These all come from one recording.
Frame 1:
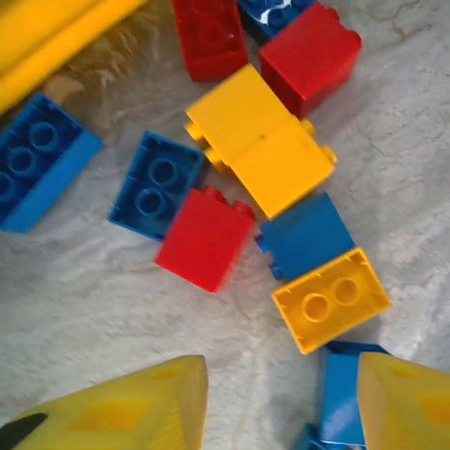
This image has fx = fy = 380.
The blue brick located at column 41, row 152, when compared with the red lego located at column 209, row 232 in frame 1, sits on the left.
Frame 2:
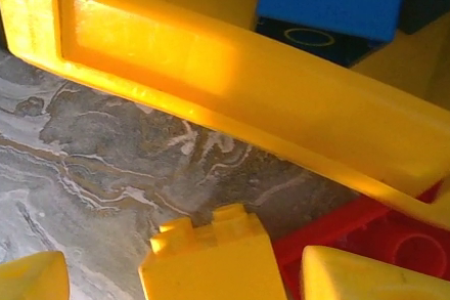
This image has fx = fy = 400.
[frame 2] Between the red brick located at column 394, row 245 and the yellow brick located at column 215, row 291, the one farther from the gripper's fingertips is the red brick.
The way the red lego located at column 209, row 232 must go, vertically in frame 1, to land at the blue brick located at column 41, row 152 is up.
